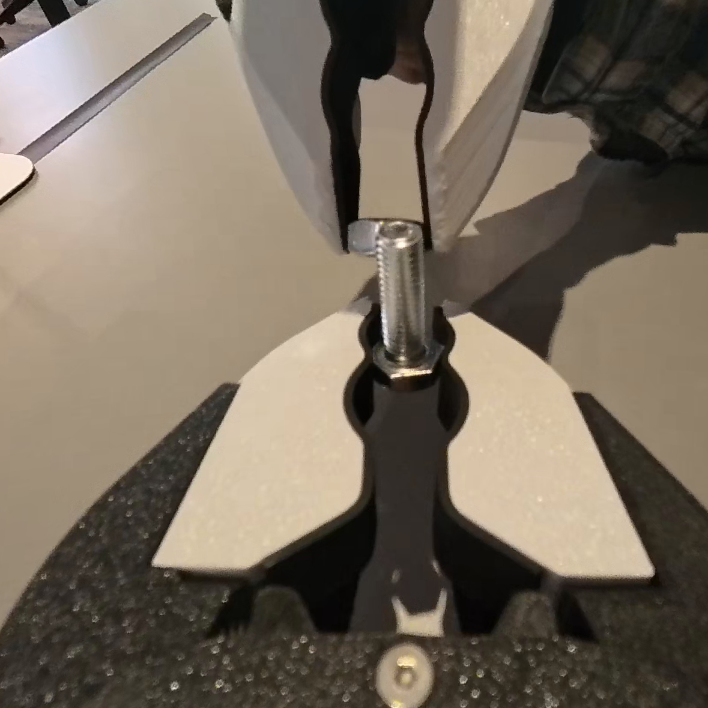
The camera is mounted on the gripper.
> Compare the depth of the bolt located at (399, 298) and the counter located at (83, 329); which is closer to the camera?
The bolt.
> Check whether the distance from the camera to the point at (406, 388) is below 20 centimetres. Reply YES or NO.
YES.
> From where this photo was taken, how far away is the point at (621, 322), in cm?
23 centimetres.
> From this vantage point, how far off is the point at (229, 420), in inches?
4 inches.
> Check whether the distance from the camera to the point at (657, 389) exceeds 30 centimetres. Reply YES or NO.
NO.
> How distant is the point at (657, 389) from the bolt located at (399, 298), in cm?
17 centimetres.
